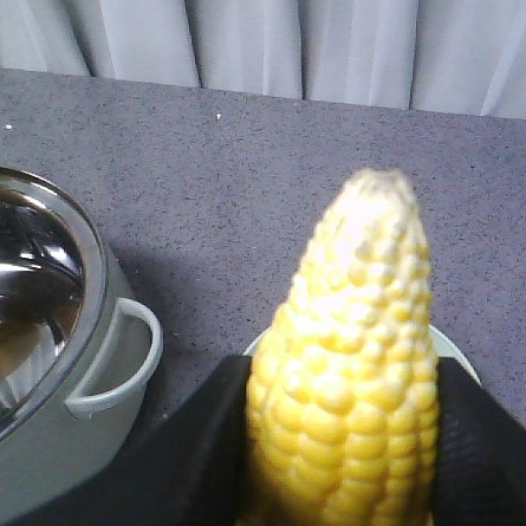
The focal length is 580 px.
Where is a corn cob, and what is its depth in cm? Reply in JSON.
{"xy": [341, 408], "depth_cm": 9.6}
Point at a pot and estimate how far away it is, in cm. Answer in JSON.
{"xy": [60, 324], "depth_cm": 44.4}
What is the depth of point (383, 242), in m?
0.102
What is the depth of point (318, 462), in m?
0.096
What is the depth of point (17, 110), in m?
0.659
